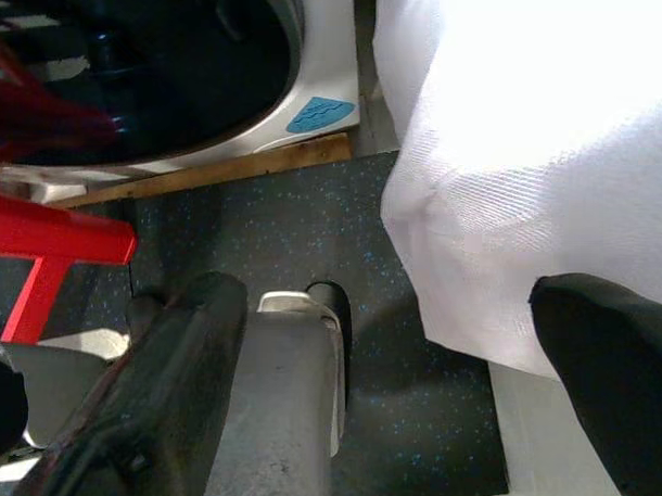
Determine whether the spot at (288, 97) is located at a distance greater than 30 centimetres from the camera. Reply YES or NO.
YES.
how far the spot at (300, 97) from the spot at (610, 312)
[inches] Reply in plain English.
The estimated distance from the spot at (610, 312) to the spot at (300, 97) is 19.6 inches.
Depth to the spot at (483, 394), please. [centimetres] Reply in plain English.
The spot at (483, 394) lies at roughly 59.2 centimetres from the camera.
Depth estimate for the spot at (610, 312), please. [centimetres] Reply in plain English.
The camera is separated from the spot at (610, 312) by 7.6 centimetres.
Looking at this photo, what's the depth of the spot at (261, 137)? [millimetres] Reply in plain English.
Relative to the camera, the spot at (261, 137) sits at a depth of 628 millimetres.
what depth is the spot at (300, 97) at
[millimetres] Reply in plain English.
The spot at (300, 97) has a depth from the camera of 527 millimetres.
